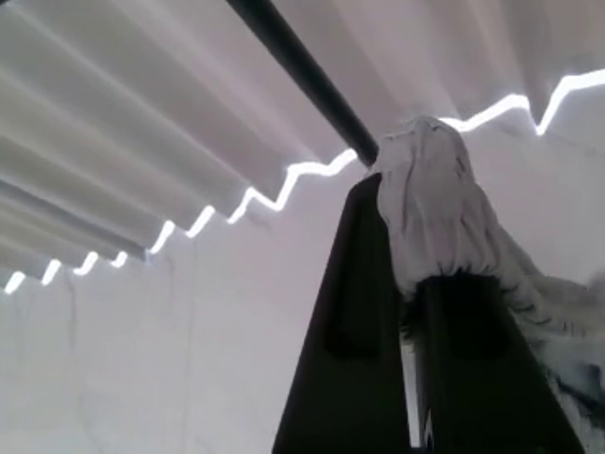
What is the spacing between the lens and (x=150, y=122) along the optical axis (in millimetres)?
1366

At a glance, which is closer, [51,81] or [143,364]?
[51,81]

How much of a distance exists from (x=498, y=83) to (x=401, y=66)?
0.865 ft

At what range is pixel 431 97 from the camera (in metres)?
1.37

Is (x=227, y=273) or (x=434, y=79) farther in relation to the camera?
(x=227, y=273)

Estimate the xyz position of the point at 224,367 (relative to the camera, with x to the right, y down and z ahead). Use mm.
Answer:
(-214, 393, 1519)

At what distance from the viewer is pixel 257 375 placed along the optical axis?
145.4cm

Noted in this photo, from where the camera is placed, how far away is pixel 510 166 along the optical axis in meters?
1.31

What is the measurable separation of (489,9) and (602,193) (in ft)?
1.63

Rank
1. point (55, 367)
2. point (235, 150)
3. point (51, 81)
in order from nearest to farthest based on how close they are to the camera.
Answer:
point (51, 81)
point (235, 150)
point (55, 367)

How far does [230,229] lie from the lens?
171.6 cm

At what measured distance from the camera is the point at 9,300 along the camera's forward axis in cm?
215.6

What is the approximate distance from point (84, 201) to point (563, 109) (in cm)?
136.8

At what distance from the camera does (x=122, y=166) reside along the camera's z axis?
4.920ft

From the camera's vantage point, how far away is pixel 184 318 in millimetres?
1665

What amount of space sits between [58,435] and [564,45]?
1.82 meters

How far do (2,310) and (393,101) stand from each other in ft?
5.62

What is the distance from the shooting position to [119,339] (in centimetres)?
176.6

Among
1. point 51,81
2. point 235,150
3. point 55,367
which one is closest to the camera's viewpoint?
point 51,81

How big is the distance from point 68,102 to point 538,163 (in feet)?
3.76

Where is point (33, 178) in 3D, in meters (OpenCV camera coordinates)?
(-0.729, -0.134, 1.499)

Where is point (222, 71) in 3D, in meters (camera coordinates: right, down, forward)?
(-0.185, -0.367, 1.257)

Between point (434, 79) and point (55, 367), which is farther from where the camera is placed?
point (55, 367)
